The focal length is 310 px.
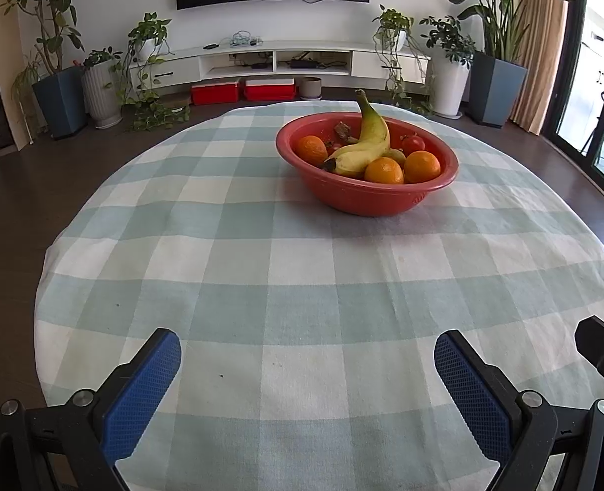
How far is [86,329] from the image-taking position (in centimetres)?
19.9

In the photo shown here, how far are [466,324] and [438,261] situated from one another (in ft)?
0.225

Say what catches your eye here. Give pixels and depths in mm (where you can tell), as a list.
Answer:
- small red fruit (413, 143): 329 mm
- banana (370, 139)
- red bowl (367, 197): 262 mm
- round desk (267, 274): 249 mm

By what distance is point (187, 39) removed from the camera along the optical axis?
175.9 cm

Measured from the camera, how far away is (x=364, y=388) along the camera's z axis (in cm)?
17.9

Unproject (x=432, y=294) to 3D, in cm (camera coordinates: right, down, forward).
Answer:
(10.7, 4.0, 23.4)

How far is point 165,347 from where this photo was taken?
3.90 inches

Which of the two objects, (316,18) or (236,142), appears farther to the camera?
(316,18)

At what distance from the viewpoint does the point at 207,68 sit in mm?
1816

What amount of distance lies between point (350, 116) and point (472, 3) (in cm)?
233.5

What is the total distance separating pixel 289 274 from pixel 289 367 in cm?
8.2

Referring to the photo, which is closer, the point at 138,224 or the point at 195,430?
the point at 195,430

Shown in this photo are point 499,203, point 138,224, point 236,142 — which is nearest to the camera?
point 138,224

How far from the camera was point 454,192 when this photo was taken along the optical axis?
0.345m

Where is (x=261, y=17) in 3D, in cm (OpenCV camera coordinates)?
(-29.3, -160.1, 172.2)

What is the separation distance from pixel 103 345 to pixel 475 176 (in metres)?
0.473

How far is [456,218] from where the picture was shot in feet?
1.000

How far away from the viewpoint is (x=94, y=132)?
5.880 feet
